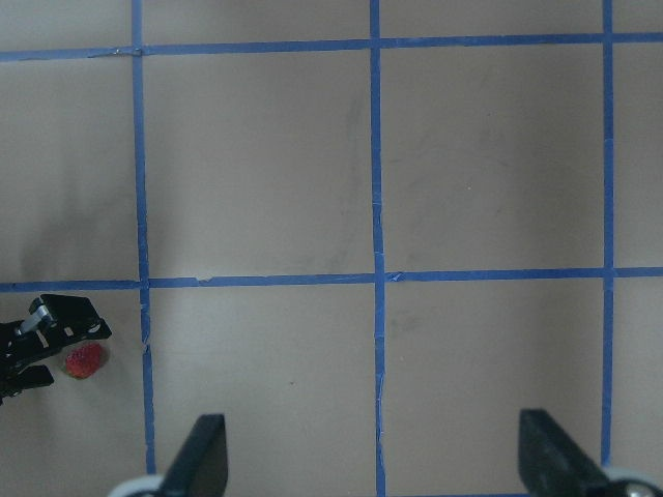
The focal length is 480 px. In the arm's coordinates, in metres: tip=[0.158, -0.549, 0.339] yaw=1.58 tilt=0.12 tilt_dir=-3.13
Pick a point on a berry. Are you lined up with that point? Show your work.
Berry: pixel (84, 361)
Where the gripper would land: (348, 310)
Offset right in the picture: about -0.263 m
Offset up in the picture: about -0.044 m
Picture right, in the arm's axes = (cos(yaw), sin(yaw)) = (cos(1.58), sin(1.58)) = (-0.009, 1.000)
Picture up, in the arm's axes = (-sin(yaw), cos(yaw)) = (-1.000, -0.009)
Move = offset right * picture right + offset up * picture up = -0.263 * (-0.009, 1.000) + (-0.044) * (-1.000, -0.009) = (0.046, -0.263) m
Goal = tip + move = (0.158, -0.549) + (0.046, -0.263) = (0.204, -0.812) m
Distance to move = sqrt(0.046^2 + (-0.263)^2) = 0.267 m
Lined up (within 0.02 m)? 0.267 >= 0.02, so no
